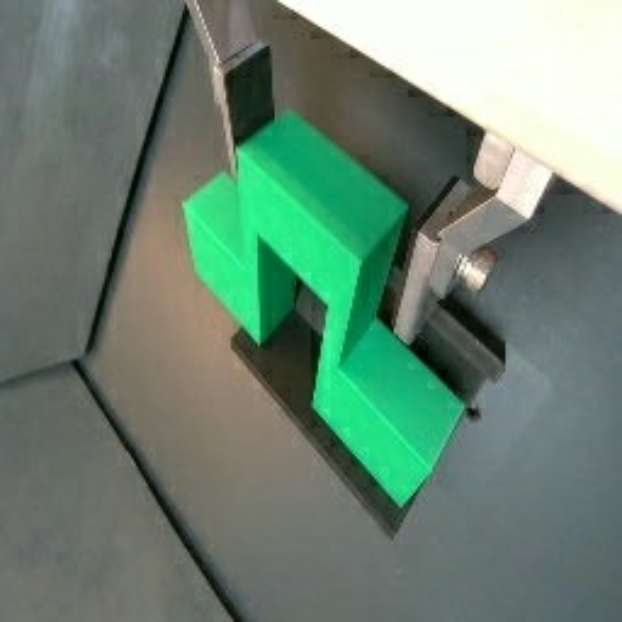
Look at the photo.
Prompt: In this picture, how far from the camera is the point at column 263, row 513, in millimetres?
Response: Somewhere near 269 millimetres.

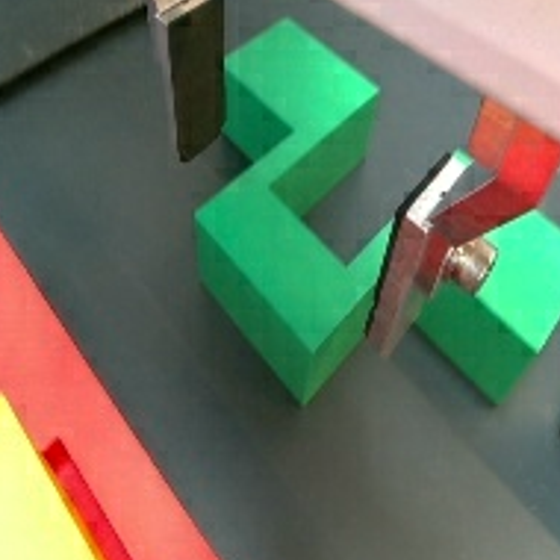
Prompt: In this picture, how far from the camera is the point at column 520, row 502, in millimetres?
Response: Somewhere near 160 millimetres.

